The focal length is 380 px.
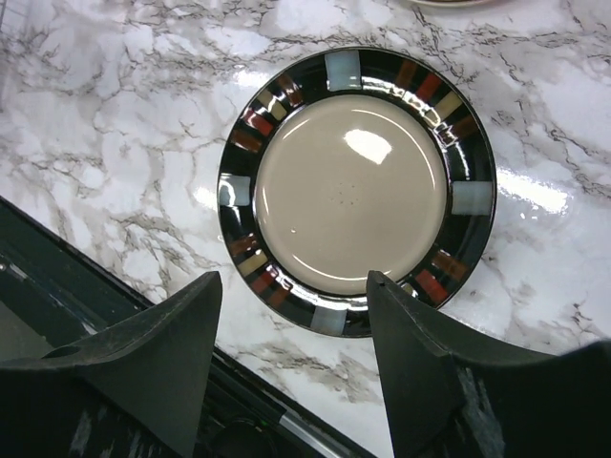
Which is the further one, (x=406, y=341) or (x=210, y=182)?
(x=210, y=182)

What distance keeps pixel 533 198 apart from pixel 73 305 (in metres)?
0.516

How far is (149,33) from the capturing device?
0.397 metres

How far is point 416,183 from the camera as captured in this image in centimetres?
28.4

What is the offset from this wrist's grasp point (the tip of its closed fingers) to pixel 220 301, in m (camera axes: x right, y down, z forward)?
(-0.029, 0.008, -0.001)

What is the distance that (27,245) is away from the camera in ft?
1.627

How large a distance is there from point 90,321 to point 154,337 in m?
0.450

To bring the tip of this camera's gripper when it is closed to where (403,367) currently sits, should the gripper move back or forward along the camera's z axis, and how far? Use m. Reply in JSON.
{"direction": "back", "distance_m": 0.055}

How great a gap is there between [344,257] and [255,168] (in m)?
0.109

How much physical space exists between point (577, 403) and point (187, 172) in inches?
15.49

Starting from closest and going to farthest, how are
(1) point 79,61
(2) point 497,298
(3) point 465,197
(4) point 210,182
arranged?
1. (3) point 465,197
2. (2) point 497,298
3. (4) point 210,182
4. (1) point 79,61

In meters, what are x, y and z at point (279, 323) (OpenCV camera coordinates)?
(-0.028, 0.090, 0.364)

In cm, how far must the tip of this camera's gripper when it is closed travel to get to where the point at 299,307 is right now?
17.1

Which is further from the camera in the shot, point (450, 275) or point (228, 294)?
point (228, 294)

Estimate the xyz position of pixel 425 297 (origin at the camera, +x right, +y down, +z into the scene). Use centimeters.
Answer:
(8.6, 4.8, 27.4)

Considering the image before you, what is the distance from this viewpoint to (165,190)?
404 mm

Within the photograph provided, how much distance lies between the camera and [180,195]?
0.396 m

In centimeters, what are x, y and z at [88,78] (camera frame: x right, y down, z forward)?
(-25.7, -17.8, 43.4)

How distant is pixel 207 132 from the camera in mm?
379

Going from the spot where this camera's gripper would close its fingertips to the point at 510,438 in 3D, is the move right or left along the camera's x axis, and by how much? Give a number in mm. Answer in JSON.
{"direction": "right", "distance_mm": 34}

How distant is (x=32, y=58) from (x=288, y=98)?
1.251 ft

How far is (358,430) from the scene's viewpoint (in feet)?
1.121

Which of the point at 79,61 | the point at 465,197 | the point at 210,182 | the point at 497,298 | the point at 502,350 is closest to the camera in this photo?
the point at 502,350

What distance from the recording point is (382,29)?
0.309 meters

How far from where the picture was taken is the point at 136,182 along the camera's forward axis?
1.370 ft

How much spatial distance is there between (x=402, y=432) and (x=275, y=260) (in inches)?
9.42
